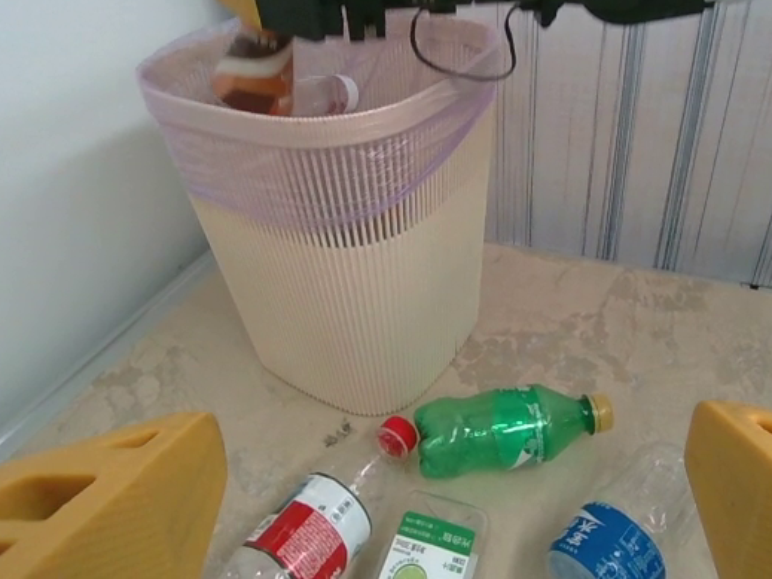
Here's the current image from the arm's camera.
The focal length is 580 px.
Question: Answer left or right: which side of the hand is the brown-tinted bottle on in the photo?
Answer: left

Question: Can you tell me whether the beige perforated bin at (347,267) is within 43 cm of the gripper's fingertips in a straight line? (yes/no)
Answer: Yes.

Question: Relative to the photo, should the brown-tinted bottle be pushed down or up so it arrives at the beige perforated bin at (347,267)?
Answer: down

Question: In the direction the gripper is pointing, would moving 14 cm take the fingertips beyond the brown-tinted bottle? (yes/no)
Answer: No.

